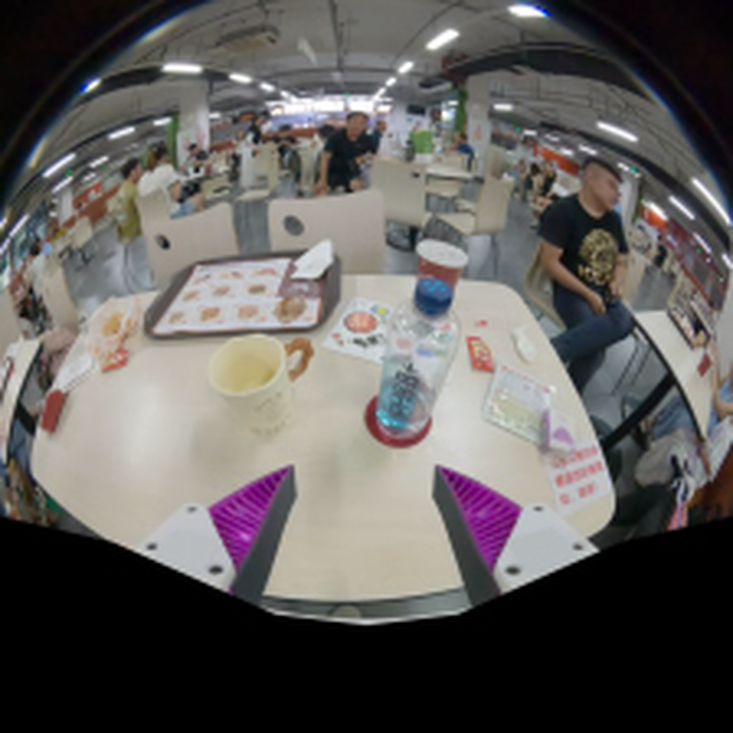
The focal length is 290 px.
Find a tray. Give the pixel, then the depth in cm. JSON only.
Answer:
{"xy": [237, 299], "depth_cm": 52.8}

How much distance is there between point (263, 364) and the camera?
1.163ft

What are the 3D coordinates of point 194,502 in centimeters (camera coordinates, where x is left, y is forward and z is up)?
(21.6, 27.5, -17.1)

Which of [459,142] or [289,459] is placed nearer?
[289,459]

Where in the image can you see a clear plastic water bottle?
(407,371)

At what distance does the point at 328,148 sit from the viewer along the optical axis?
1956 mm

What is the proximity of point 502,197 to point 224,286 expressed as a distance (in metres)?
1.839

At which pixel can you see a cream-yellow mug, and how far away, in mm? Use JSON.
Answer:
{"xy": [253, 374], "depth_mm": 361}

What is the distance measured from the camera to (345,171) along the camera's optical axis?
2073 mm

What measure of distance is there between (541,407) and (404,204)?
159.9cm

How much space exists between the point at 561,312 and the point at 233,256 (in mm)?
1265

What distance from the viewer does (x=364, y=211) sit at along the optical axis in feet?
2.488

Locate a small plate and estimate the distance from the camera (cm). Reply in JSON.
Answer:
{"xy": [400, 433], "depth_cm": 31.5}

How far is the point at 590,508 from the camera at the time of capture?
0.276m

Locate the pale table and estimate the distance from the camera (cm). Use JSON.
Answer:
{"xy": [181, 459], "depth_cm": 30.8}

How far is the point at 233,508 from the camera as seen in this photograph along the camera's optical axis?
95 millimetres

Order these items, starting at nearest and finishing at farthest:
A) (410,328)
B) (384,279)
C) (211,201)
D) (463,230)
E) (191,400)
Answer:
(410,328)
(191,400)
(384,279)
(463,230)
(211,201)

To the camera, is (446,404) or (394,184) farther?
(394,184)

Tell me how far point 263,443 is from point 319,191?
8.112 ft

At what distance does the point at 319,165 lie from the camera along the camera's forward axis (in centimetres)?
216.9

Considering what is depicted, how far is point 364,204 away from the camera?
74.6 cm

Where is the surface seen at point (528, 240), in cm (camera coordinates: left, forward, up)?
(-202.5, 294.6, 157.3)
